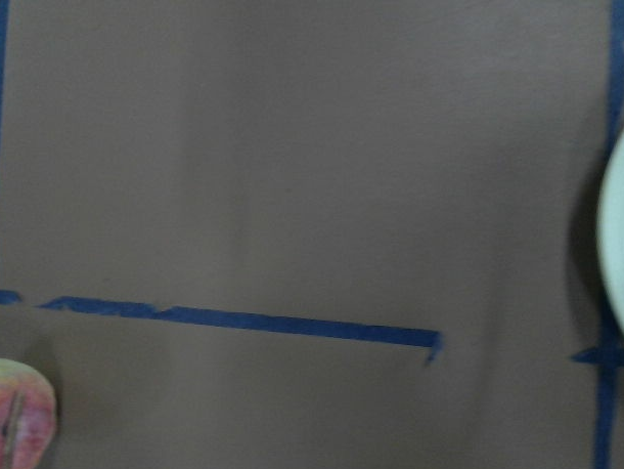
[INFO] the surface at <435, 202> depth value: 279 mm.
[INFO] lens-to-surface at <305, 172> distance: 292 mm.
[INFO] the surface at <476, 408> depth estimate: 272 mm.
[INFO] spatial distance the surface at <122, 390> to the surface at <476, 408>: 221 mm.
